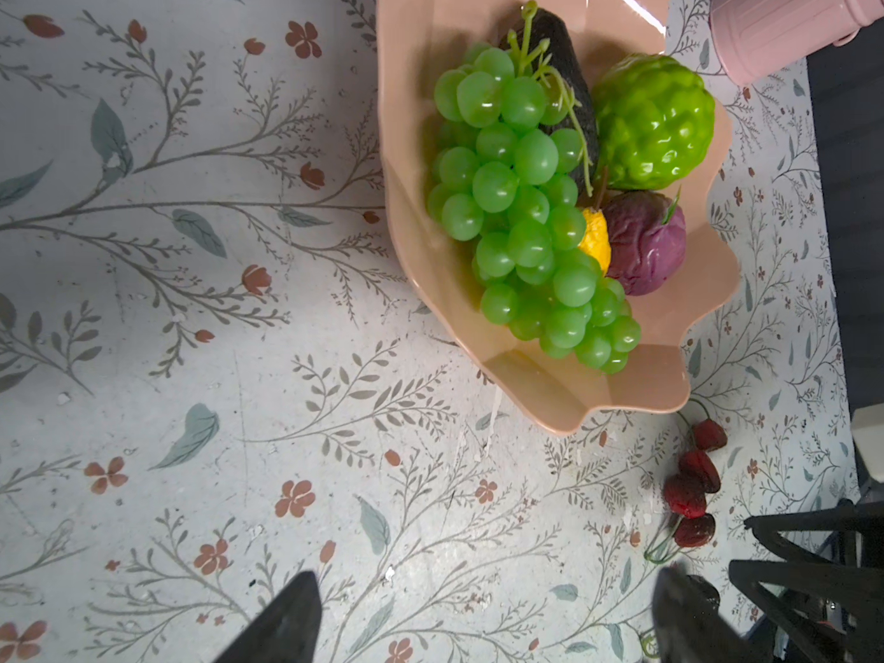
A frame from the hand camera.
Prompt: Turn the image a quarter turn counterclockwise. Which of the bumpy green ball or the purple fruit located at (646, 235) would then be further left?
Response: The bumpy green ball

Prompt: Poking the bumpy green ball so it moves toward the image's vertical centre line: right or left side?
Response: Right

